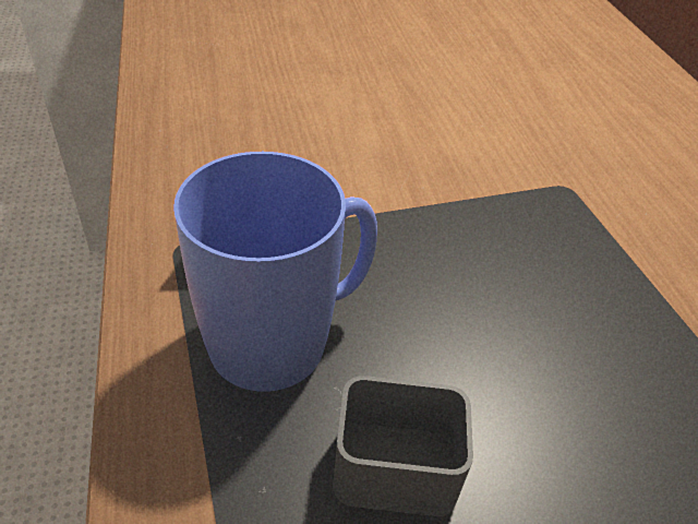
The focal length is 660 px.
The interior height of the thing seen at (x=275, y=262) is 112 mm.
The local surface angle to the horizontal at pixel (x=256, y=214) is 88 deg.
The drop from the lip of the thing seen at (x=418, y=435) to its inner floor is 43 mm.
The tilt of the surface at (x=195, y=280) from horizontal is 88 deg.
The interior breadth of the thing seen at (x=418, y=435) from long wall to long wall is 46 mm.
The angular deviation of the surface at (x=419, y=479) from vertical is 0 deg.
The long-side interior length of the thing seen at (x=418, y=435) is 61 mm.
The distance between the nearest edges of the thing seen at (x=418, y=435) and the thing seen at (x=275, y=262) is 35 mm.
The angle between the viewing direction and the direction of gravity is 45 deg.
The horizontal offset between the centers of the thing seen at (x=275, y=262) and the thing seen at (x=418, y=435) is 114 mm.
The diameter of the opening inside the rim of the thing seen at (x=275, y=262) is 83 mm.
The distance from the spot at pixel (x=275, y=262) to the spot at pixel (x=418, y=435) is 140 mm.
